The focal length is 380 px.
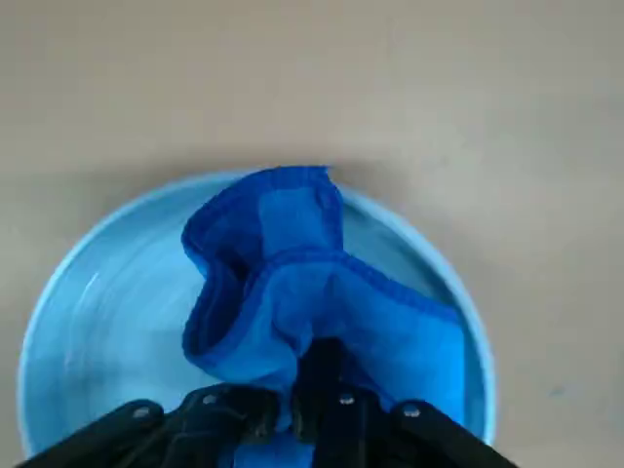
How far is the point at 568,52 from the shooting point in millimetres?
157

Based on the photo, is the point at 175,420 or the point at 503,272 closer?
the point at 175,420

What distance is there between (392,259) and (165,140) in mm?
113

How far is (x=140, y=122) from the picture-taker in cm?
16.5

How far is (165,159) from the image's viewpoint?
0.167m

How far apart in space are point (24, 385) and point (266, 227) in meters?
0.125

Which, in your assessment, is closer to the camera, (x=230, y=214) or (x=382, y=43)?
(x=230, y=214)

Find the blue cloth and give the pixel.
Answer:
(293, 283)

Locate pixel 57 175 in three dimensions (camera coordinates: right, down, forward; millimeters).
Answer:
(-117, -29, 169)

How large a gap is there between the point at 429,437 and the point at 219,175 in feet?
0.365

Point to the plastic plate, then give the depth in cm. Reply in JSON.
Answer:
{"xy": [97, 322], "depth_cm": 16.7}

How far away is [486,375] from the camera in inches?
6.00

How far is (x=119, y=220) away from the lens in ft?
0.484

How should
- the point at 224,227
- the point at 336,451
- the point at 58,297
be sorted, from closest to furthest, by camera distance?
1. the point at 336,451
2. the point at 224,227
3. the point at 58,297

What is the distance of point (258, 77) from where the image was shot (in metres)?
0.162

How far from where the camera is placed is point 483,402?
155 millimetres

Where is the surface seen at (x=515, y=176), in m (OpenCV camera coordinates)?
(0.088, -0.027, 0.165)

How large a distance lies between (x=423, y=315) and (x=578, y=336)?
0.101 meters

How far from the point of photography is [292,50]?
160 mm
